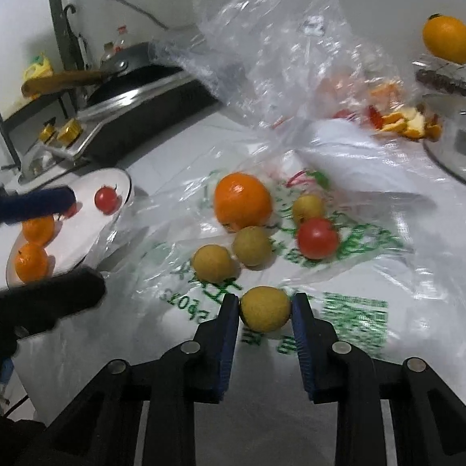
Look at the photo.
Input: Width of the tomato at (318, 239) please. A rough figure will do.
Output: Around 3 cm
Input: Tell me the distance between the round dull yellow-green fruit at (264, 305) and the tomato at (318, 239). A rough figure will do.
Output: Around 6 cm
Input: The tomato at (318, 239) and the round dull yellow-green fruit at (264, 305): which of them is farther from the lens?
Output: The tomato
